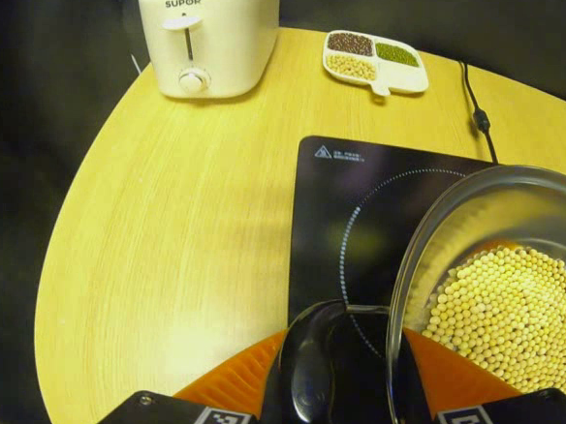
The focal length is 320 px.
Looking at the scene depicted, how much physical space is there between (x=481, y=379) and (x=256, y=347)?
0.096m

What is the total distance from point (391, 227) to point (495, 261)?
89 millimetres

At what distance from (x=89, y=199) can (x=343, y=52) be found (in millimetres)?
381

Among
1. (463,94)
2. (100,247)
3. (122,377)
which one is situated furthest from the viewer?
(463,94)

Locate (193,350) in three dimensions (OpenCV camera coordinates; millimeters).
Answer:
(-71, 116, 203)

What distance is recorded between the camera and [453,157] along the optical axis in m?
0.247

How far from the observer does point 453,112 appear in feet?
1.160

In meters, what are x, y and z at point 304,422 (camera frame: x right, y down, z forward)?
(0.003, 0.087, 0.088)

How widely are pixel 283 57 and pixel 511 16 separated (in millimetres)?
393

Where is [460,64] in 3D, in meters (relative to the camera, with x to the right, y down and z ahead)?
(0.303, -0.301, 0.422)

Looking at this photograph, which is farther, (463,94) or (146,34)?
(463,94)

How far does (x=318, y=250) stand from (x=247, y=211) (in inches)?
3.48

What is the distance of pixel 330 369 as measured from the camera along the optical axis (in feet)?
0.367

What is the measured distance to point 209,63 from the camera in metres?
0.269

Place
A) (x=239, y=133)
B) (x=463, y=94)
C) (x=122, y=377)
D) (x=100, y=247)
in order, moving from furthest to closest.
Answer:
1. (x=463, y=94)
2. (x=239, y=133)
3. (x=100, y=247)
4. (x=122, y=377)

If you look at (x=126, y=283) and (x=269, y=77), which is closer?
(x=126, y=283)

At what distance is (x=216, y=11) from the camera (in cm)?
21.4

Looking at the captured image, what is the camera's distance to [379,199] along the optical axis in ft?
0.710

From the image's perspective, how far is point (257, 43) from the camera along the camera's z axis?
0.274m

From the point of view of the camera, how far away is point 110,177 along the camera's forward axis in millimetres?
271

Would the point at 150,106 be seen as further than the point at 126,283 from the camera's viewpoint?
Yes

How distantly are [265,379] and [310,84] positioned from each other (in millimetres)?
358

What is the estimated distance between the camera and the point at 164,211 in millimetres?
258
